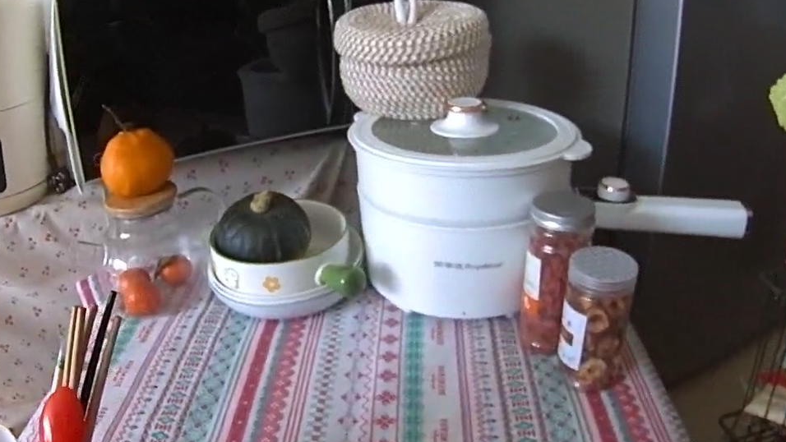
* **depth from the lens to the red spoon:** 0.261 m
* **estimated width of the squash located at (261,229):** 0.104 m
